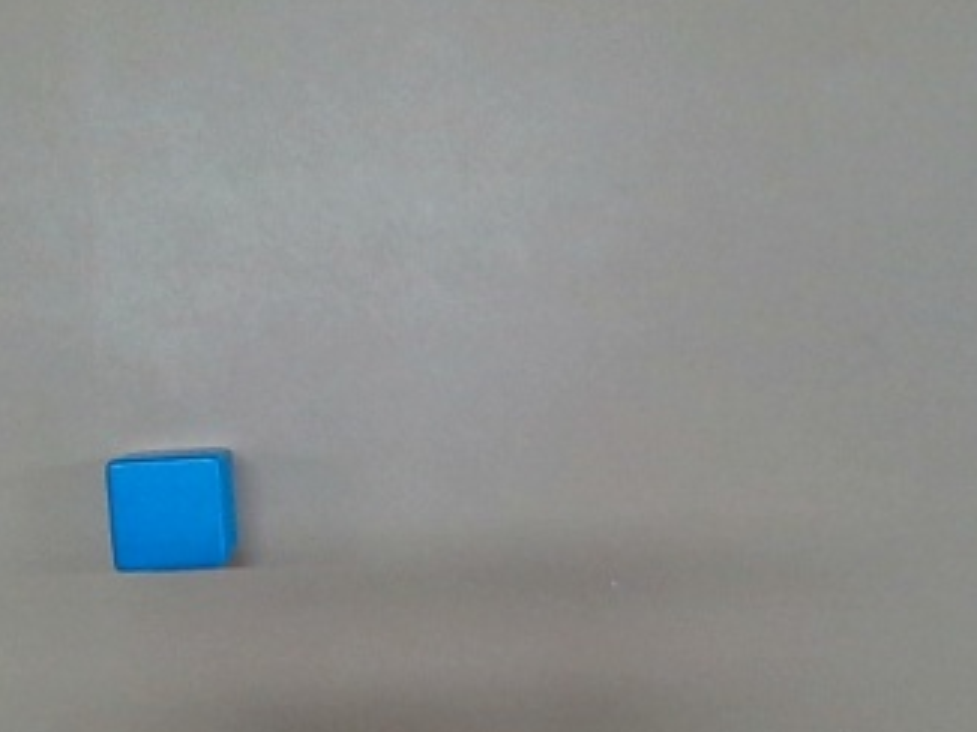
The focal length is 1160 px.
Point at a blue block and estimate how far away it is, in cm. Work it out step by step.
Location: (172, 499)
Opposite edges: (108, 515), (234, 507)
Size in the image = sqrt((234 - 108)^2 + (515 - 507)^2) = 126 px
Physical size: about 5.5 cm
Depth = focal length * physical size / size in the image = 1160 * 5.5 / 126 = 50.6 cm
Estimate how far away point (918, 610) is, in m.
0.572
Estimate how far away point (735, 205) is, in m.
0.543
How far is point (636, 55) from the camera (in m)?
0.532
